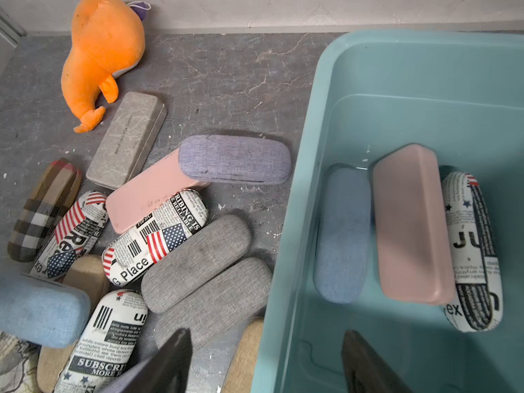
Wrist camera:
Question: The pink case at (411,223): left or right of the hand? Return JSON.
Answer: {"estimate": "right"}

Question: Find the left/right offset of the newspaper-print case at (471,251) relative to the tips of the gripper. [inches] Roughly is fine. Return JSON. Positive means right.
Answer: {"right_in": 8}

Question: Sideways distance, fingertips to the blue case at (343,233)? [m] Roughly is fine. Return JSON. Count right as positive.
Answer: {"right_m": 0.09}

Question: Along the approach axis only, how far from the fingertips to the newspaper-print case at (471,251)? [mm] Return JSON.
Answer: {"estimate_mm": 126}

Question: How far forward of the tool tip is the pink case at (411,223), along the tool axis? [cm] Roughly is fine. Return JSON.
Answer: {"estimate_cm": 15}

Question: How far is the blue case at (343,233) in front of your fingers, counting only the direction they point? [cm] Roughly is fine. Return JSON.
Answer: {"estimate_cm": 17}

